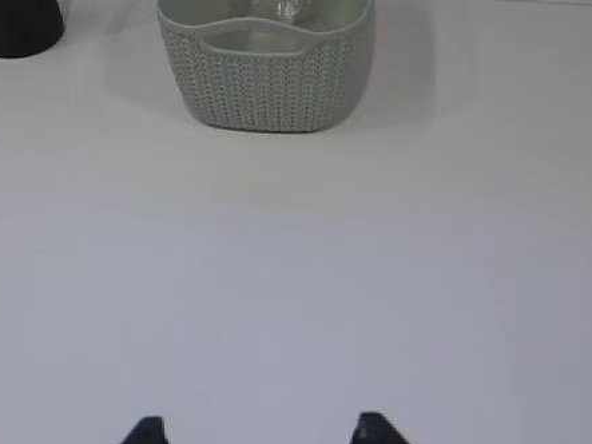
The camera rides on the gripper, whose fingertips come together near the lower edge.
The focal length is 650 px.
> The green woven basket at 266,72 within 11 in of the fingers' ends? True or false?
False.
